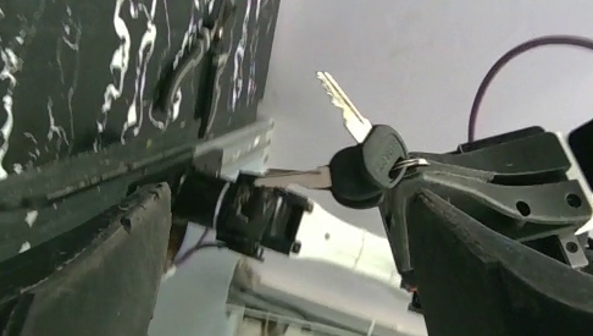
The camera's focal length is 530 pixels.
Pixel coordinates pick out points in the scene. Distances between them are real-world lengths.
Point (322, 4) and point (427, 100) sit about 215 mm from each other.
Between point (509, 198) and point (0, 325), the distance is 230 mm.
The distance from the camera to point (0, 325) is 66 mm.
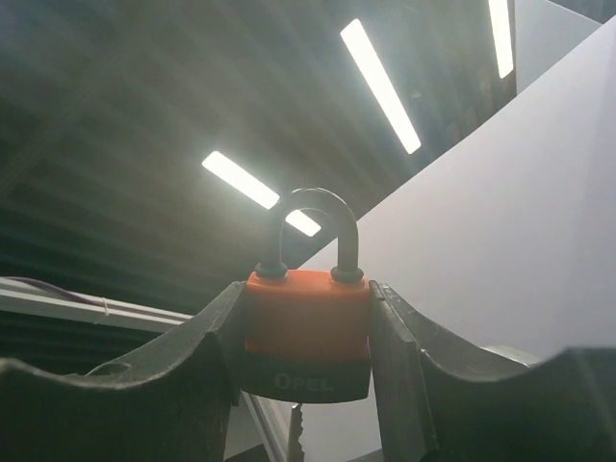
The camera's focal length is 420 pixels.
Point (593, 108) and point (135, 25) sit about 1708 mm from each other.
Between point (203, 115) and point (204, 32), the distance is 445 mm.
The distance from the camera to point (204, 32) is 1976 mm.
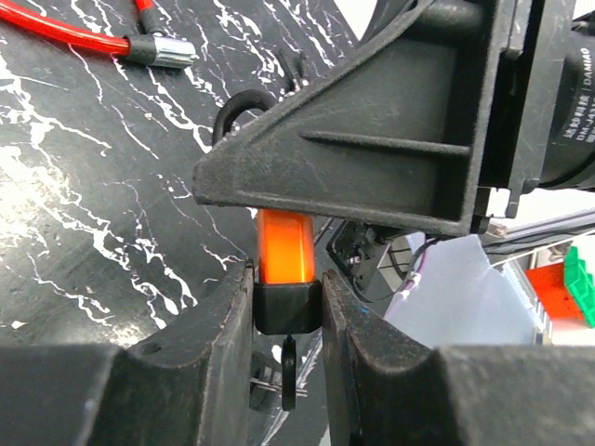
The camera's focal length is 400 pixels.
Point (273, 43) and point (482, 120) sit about 424 mm from each other.
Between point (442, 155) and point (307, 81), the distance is 410 mm.
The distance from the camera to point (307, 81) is 497 mm.
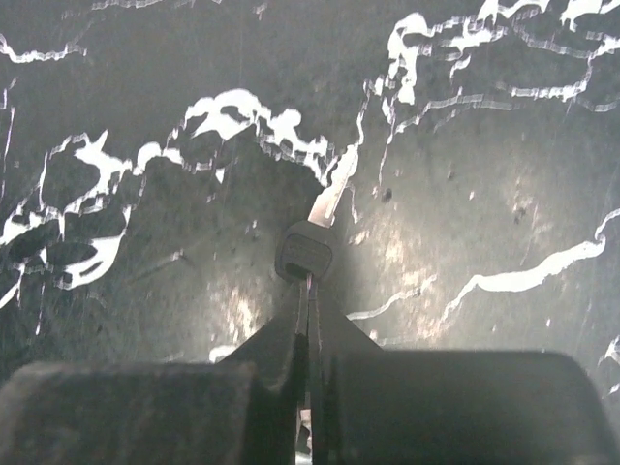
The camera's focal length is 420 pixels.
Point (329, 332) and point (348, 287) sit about 63 mm from each other.
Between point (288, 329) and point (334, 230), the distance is 65 mm.
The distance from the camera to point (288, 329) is 97 mm.
